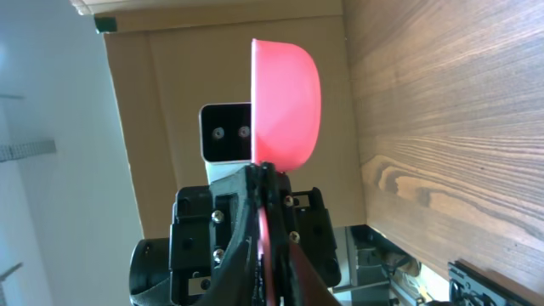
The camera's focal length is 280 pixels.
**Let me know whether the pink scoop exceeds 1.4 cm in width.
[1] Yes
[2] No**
1

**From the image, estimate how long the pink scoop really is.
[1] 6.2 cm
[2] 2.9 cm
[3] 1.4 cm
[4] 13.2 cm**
1

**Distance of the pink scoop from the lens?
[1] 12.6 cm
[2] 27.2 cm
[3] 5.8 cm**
1

